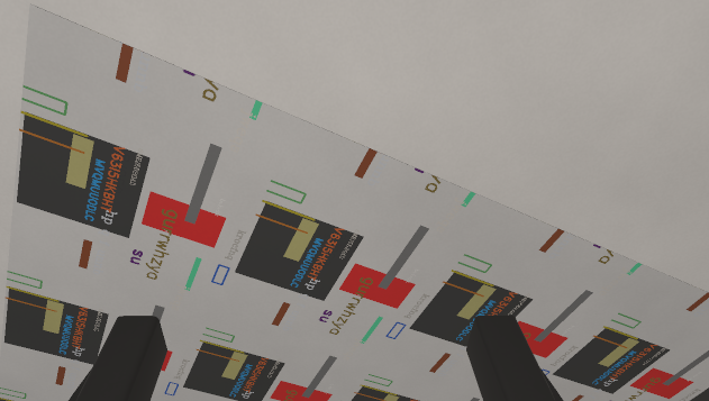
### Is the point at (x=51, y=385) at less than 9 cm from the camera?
no

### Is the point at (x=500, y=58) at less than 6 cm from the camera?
no

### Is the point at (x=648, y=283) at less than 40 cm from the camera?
yes

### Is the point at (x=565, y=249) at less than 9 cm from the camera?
no

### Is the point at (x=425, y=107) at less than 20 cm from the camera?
yes

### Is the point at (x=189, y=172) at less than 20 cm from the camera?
yes

